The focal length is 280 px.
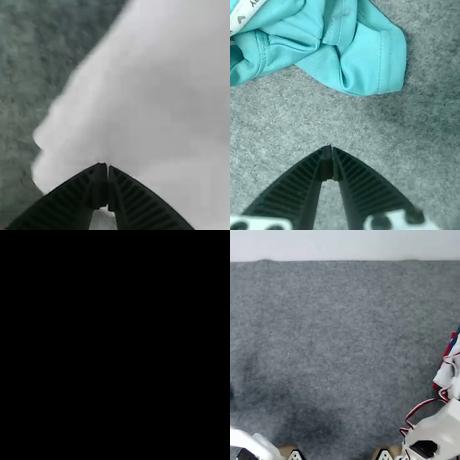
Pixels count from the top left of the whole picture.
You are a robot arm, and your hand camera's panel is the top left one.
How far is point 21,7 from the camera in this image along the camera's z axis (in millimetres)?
164

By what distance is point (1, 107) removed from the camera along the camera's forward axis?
194 millimetres

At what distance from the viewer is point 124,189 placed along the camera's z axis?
0.372ft

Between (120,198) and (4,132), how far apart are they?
4.97 inches

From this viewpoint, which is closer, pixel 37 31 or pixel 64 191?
pixel 64 191

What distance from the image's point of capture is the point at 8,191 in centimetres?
22.9

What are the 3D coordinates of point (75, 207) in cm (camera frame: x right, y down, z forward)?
(-1.4, 3.3, 10.1)

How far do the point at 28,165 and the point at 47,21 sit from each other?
106 millimetres

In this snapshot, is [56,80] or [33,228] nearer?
[33,228]

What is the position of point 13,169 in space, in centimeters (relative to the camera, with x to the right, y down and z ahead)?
(-7.7, 4.1, 21.8)

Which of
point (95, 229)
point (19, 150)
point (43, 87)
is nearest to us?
point (43, 87)

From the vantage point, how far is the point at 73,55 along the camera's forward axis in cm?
17.1

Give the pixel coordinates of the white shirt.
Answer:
[201,100]

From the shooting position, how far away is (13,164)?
0.706ft

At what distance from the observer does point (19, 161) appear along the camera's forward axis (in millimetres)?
213

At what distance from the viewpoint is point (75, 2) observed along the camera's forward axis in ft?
0.52

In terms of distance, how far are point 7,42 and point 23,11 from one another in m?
0.02

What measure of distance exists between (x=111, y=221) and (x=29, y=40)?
0.495 ft
